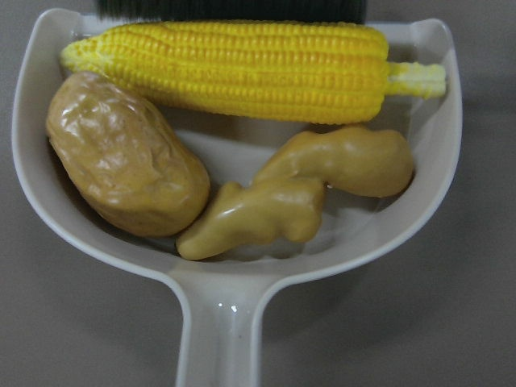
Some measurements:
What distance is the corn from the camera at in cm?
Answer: 18.6
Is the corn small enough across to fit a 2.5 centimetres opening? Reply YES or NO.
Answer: NO
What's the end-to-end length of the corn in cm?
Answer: 20.5
